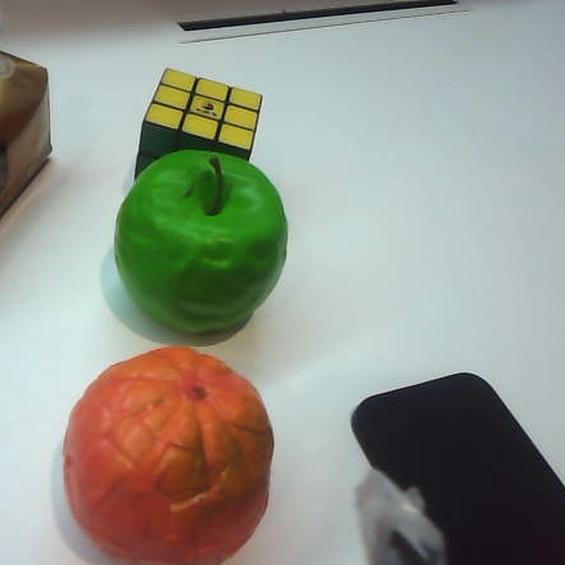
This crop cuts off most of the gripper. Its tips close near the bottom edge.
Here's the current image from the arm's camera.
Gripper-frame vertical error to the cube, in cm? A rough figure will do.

Approximately 2 centimetres up.

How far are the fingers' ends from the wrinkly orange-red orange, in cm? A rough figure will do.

I'd put it at 7 centimetres.

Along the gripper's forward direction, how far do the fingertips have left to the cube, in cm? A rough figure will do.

Estimated 25 centimetres.

